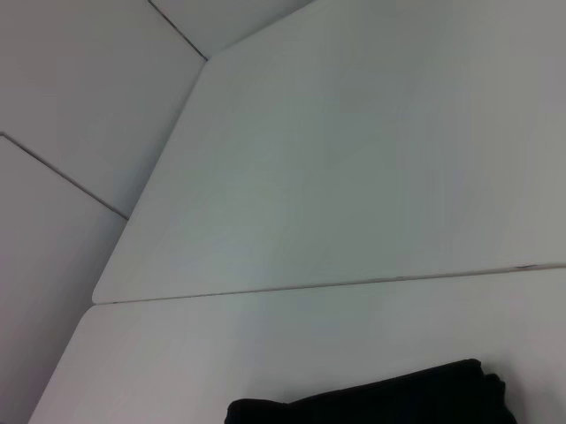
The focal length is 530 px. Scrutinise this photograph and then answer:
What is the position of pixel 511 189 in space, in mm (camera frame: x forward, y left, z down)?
(478, -197, -21)

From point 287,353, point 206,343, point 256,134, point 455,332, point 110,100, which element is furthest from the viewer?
point 110,100

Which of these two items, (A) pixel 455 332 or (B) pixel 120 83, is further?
(B) pixel 120 83

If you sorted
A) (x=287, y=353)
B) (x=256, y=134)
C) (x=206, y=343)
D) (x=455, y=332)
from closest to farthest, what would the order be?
(x=455, y=332)
(x=287, y=353)
(x=206, y=343)
(x=256, y=134)

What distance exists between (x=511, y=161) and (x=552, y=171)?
0.135 ft

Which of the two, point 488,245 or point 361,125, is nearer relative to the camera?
point 488,245

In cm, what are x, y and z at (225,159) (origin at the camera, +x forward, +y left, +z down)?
(89.2, 10.7, -9.0)

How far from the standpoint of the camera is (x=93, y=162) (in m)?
1.032

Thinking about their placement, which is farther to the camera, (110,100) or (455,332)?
(110,100)

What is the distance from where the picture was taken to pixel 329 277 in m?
0.564

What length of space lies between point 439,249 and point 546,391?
0.517ft

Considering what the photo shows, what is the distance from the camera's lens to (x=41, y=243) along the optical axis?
0.946m

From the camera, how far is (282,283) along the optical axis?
60.9 cm

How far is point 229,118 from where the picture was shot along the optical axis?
3.195ft

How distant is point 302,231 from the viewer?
2.094 feet

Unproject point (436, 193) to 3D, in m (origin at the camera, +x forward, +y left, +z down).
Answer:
(0.533, -0.146, -0.020)

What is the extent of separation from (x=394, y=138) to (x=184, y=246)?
36.8cm

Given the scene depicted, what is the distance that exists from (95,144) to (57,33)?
0.213m

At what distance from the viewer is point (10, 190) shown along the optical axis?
920mm

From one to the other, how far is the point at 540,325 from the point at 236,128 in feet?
2.111

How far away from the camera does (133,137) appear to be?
1098 millimetres

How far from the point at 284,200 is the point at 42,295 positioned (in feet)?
1.668

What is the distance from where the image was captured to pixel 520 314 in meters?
0.409
